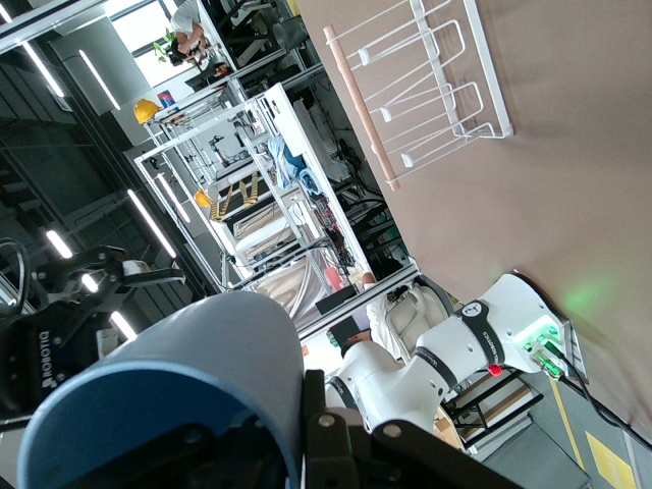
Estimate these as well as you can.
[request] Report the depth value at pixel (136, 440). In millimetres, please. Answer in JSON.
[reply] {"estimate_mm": 153}
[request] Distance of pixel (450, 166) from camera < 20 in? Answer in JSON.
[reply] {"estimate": false}
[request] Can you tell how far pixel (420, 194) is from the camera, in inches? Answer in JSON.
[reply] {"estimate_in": 41.2}
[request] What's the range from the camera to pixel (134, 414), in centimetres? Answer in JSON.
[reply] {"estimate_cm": 15.3}
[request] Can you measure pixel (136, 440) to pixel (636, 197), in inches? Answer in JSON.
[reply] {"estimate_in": 20.8}
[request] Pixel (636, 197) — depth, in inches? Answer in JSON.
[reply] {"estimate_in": 17.3}
